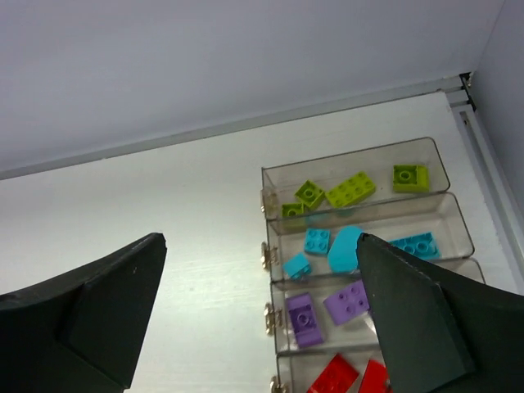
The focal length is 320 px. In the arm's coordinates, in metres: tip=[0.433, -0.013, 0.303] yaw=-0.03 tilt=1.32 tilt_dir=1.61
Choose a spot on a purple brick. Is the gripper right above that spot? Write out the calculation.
Purple brick: at (348, 303)
Spot straight below the gripper: (322, 313)
Offset right in the picture ~ 0.034 m
Offset up in the picture ~ 0.006 m
Picture right, in the arm's axes = (cos(yaw), sin(yaw)) = (cos(-0.03), sin(-0.03)) = (1.000, -0.030)
Picture up, in the arm's axes = (-sin(yaw), cos(yaw)) = (0.030, 1.000)
Move = offset right * picture right + offset up * picture up = 0.034 * (1.000, -0.030) + 0.006 * (0.030, 1.000) = (0.034, 0.005) m
Goal = tip + move = (0.433, -0.013) + (0.034, 0.005) = (0.467, -0.008) m
Length of the move = sqrt(0.034**2 + 0.005**2) = 0.034 m
Lined up (within 0.02 m)? 0.034 >= 0.02, so no
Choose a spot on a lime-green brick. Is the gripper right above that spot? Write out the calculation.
Lime-green brick: at (309, 194)
Spot straight below the gripper: (322, 313)
Offset right in the picture ~ -0.004 m
Offset up in the picture ~ 0.163 m
Picture right, in the arm's axes = (cos(yaw), sin(yaw)) = (cos(-0.03), sin(-0.03)) = (1.000, -0.030)
Picture up, in the arm's axes = (-sin(yaw), cos(yaw)) = (0.030, 1.000)
Move = offset right * picture right + offset up * picture up = -0.004 * (1.000, -0.030) + 0.163 * (0.030, 1.000) = (0.001, 0.163) m
Goal = tip + move = (0.433, -0.013) + (0.001, 0.163) = (0.434, 0.150) m
Length of the move = sqrt(0.001**2 + 0.163**2) = 0.163 m
Lined up (within 0.02 m)? 0.163 >= 0.02, so no
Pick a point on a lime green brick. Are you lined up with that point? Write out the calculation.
Lime green brick: at (352, 191)
Spot straight below the gripper: (322, 313)
Offset right in the picture ~ 0.055 m
Offset up in the picture ~ 0.157 m
Picture right, in the arm's axes = (cos(yaw), sin(yaw)) = (cos(-0.03), sin(-0.03)) = (1.000, -0.030)
Picture up, in the arm's axes = (-sin(yaw), cos(yaw)) = (0.030, 1.000)
Move = offset right * picture right + offset up * picture up = 0.055 * (1.000, -0.030) + 0.157 * (0.030, 1.000) = (0.060, 0.155) m
Goal = tip + move = (0.433, -0.013) + (0.060, 0.155) = (0.493, 0.142) m
Length of the move = sqrt(0.060**2 + 0.155**2) = 0.166 m
Lined up (within 0.02 m)? 0.166 >= 0.02, so no
